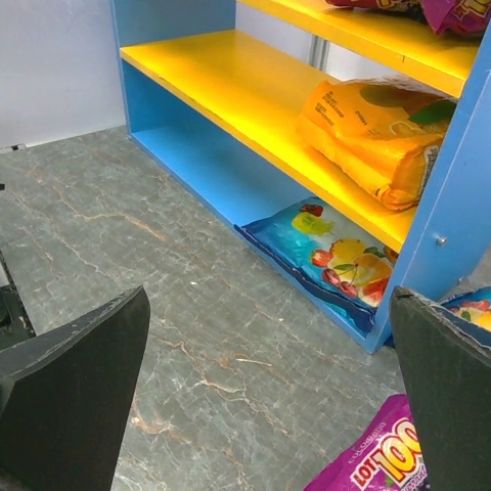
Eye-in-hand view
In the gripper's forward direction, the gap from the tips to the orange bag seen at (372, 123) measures 243 mm.
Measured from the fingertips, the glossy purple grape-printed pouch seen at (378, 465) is 225 mm away.
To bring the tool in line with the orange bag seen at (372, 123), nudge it right.
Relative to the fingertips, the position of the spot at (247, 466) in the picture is lower.
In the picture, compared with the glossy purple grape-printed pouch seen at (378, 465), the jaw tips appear higher.
